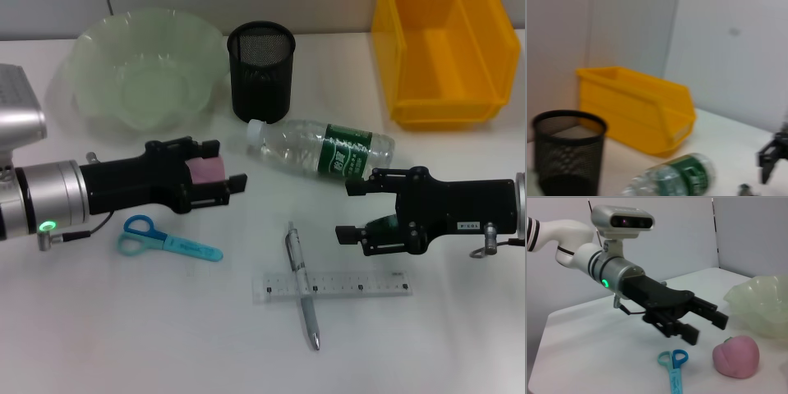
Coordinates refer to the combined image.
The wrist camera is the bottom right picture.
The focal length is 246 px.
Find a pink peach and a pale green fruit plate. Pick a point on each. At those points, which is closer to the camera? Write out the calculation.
Pink peach: pixel (735, 356), depth ≈ 34.2 cm
Pale green fruit plate: pixel (759, 300), depth ≈ 53.2 cm
Depths: 34.2 < 53.2
Answer: pink peach
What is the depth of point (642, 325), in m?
0.575
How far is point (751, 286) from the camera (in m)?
0.540
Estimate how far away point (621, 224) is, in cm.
34.6
